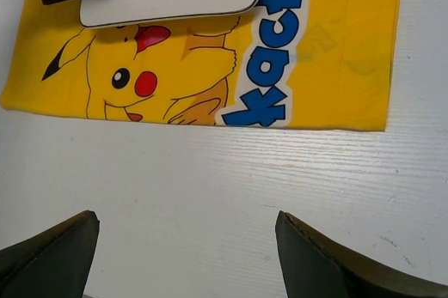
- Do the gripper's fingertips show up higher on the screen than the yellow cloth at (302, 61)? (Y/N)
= N.
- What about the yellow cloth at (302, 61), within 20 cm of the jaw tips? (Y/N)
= N.
